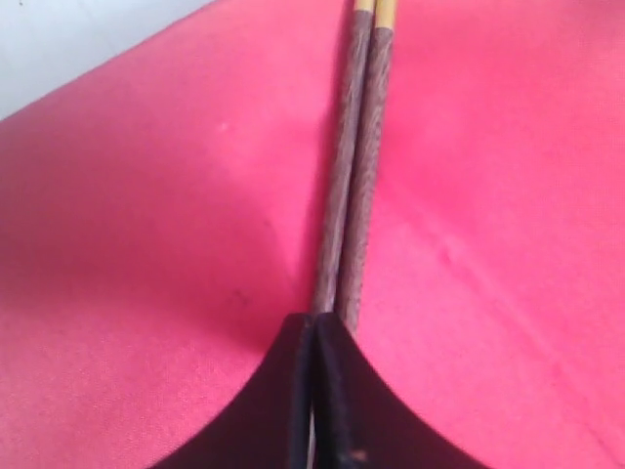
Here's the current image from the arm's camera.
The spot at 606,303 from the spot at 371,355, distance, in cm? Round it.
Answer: Around 7 centimetres.
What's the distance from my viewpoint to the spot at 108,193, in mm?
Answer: Around 138 millimetres.
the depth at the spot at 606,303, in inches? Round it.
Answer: Around 6 inches.
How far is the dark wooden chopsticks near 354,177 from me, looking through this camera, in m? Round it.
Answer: Around 0.15 metres.
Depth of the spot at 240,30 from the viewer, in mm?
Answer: Around 153 millimetres.
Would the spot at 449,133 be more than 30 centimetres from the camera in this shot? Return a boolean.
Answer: False
